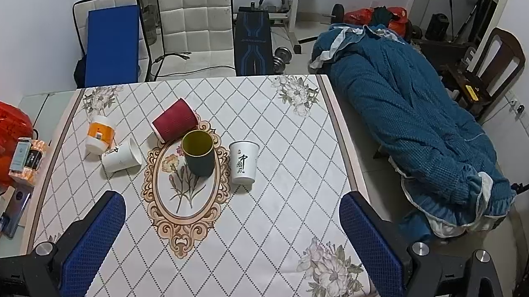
From which side of the photo should a sideways-moving cover start so that the orange-and-white cup at (x=102, y=132) stays visible longer than the dark green cup at (x=197, y=143), left or right?
A: right
B: left
Answer: A
Were the photo reflected across its horizontal midline, where would the dark red cup at (x=176, y=120) end up, left or right?
A: left
B: right
Answer: A
To crop this photo so the white cup at (x=244, y=153) stays in but the orange-and-white cup at (x=102, y=132) is cut off, which side should I trim from, left or right?
A: left
B: right
Answer: A
Would someone who claims the dark red cup at (x=176, y=120) lies left of the image centre be mistaken?
A: no
B: yes
Answer: A
